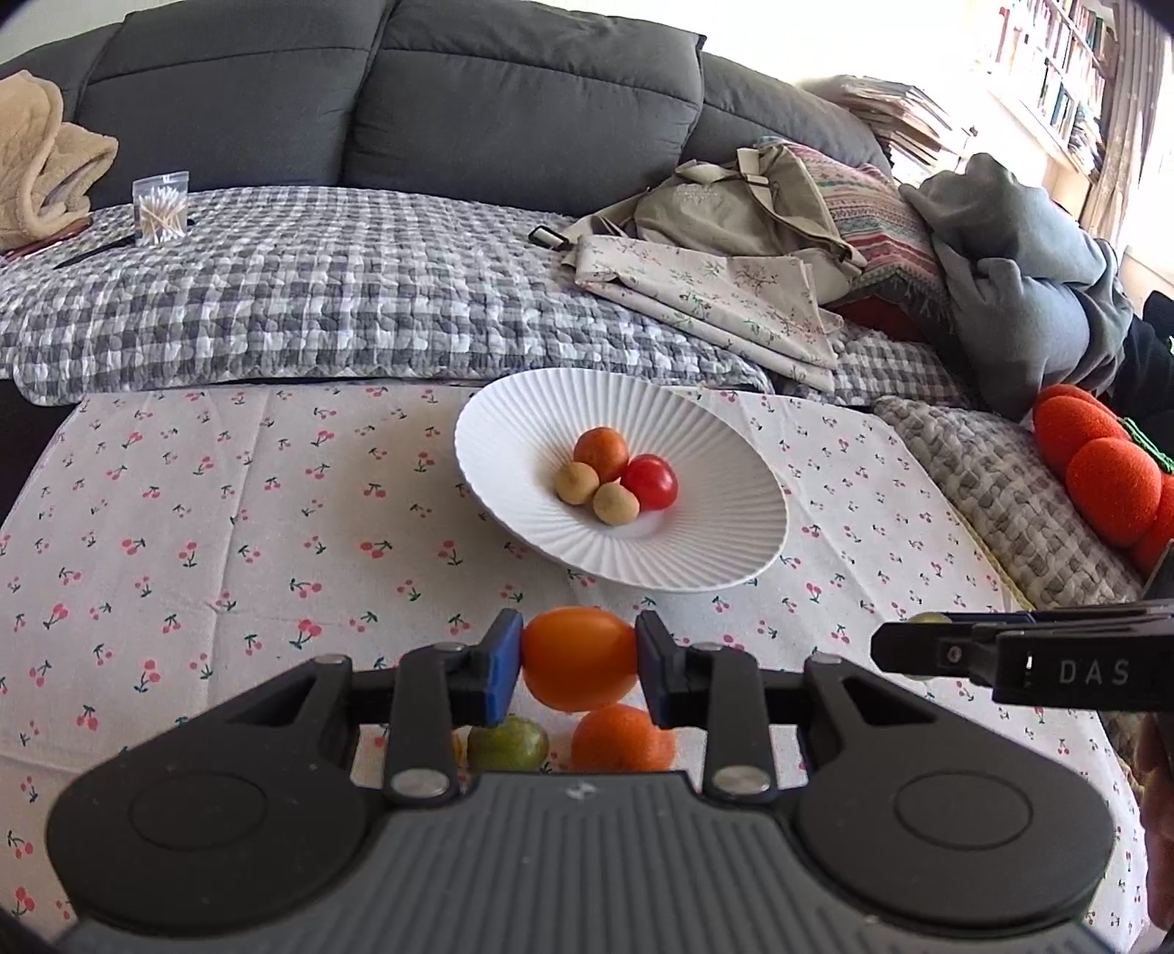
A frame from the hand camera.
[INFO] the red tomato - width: 40 millimetres
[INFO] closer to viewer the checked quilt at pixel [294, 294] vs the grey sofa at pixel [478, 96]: The checked quilt
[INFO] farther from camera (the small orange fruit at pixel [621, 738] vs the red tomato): The red tomato
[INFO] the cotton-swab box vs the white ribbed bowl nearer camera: The white ribbed bowl
